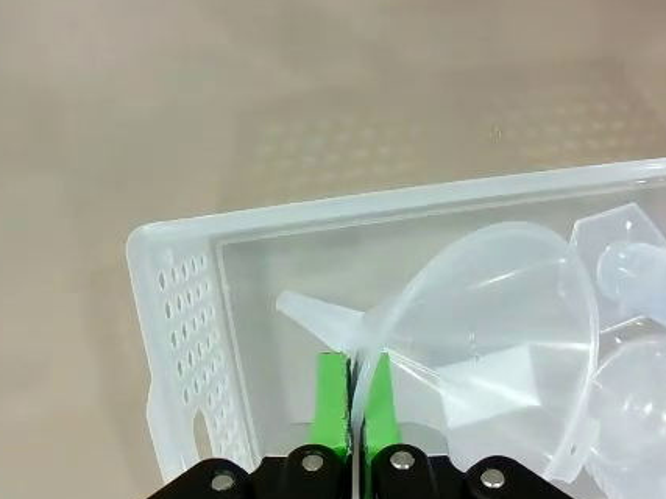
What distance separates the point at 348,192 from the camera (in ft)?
0.868

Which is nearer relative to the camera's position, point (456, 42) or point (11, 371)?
point (456, 42)

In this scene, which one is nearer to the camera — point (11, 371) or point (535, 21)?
point (535, 21)

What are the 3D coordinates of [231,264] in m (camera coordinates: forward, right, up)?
(0.270, -0.049, -0.007)

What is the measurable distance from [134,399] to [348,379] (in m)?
0.184

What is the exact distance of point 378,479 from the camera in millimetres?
98

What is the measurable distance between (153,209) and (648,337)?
0.264m

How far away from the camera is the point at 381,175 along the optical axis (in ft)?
0.863

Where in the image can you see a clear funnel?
(499, 337)

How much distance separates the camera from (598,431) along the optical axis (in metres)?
0.261

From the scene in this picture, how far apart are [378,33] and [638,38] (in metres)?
0.137

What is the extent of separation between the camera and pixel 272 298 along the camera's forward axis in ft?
0.891

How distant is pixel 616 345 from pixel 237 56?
0.791ft

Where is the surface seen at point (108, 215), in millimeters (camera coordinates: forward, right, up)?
(269, -113, 17)

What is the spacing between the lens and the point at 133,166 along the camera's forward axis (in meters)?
0.266

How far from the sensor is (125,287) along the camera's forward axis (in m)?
0.273

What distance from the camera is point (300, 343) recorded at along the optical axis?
274 mm
